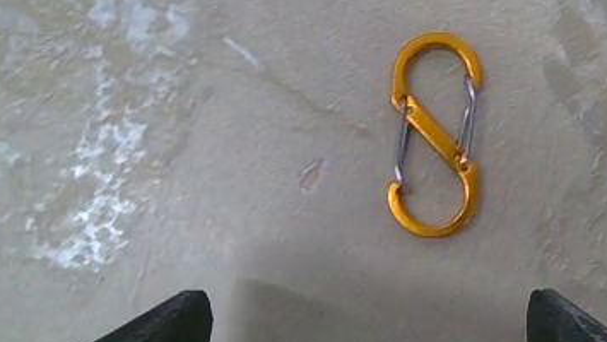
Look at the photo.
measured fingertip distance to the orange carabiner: 4 centimeters.
